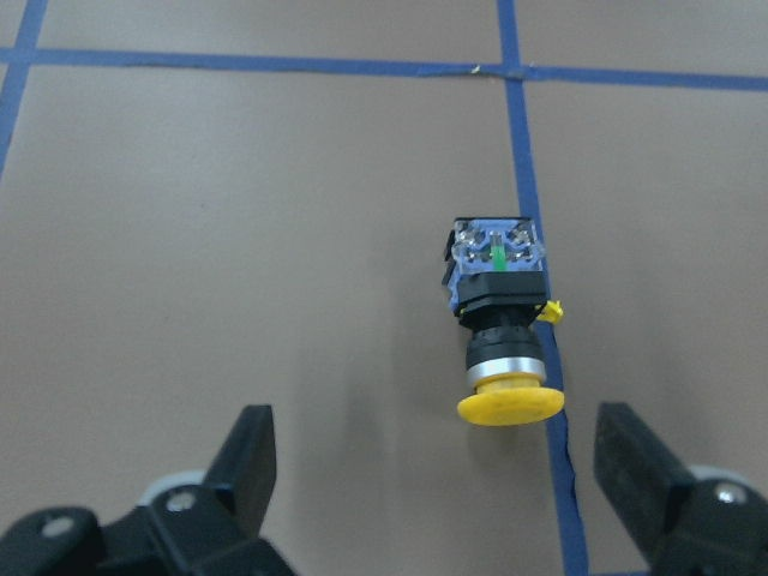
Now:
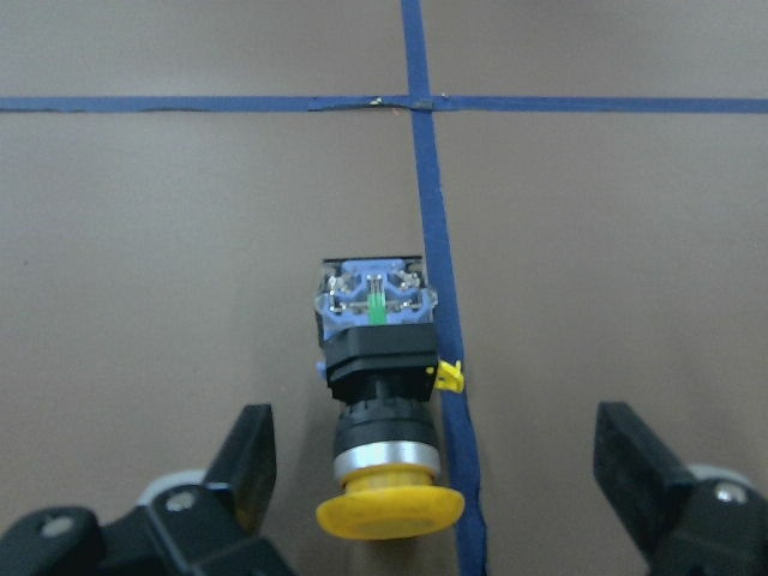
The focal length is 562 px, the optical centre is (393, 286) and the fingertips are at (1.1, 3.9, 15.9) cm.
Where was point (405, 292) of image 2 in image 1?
[518, 246]
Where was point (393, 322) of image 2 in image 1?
[511, 269]
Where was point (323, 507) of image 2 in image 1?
[462, 402]
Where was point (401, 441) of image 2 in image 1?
[520, 356]
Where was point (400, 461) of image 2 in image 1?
[519, 371]
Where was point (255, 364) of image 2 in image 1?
[392, 294]
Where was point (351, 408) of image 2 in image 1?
[483, 332]
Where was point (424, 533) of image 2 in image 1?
[535, 420]
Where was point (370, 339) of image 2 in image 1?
[496, 282]
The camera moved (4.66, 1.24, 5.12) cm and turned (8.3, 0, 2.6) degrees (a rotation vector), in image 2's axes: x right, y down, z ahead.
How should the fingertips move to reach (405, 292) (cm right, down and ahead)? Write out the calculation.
In image 1: (518, 246)
Lens distortion: small
Without the rotation = (518, 246) rotated by (-8.3, 0, -2.6) degrees = (518, 322)
Shift in x = 518 − 405 = 113 px
Pixels from centre = 518 − 393 = 125 px
Depth = (focal length × move right − pixels from centre × move ahead) / shift = (562 × 4.66 − 125 × 5.12) / 113 = (2618.92 − 640) / 113 = 1978.92 / 113 = 17.5 cm
Right of the camera = (x − centre x) × depth / focal length = (405 − 393) × 17.5 / 562 = 0.4 cm
Down from the camera = (y − centre y) × depth / focal length = (292 − 286) × 17.5 / 562 = 0.2 cm
From the fingertips = (right, down, depth) − fingertips = (0.4, 0.2, 17.5) − (1.1, 3.9, 15.9) = (-0.7, -3.7, 1.6) cm
Would closing now pinch that exact spot? no
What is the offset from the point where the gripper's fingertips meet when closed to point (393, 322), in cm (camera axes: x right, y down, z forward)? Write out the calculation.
In image 1: (511, 269)
Lens distortion: small
Without the rotation = (511, 269) rotated by (-8.3, 0, -2.6) degrees = (513, 345)
Shift in x = 513 − 393 = 120 px
Pixels from centre = 513 − 393 = 120 px
Depth = (focal length × move right − pixels from centre × move ahead) / shift = (562 × 4.66 − 120 × 5.12) / 120 = (2618.92 − 614.4) / 120 = 2004.52 / 120 = 16.7 cm
Right of the camera = (x − centre x) × depth / focal length = (393 − 393) × 16.7 / 562 = 0.0 cm
Down from the camera = (y − centre y) × depth / focal length = (322 − 286) × 16.7 / 562 = 1.1 cm
From the fingertips = (right, down, depth) − fingertips = (0.0, 1.1, 16.7) − (1.1, 3.9, 15.9) = (-1.1, -2.8, 0.8) cm
Would closing now pinch that exact spot? no
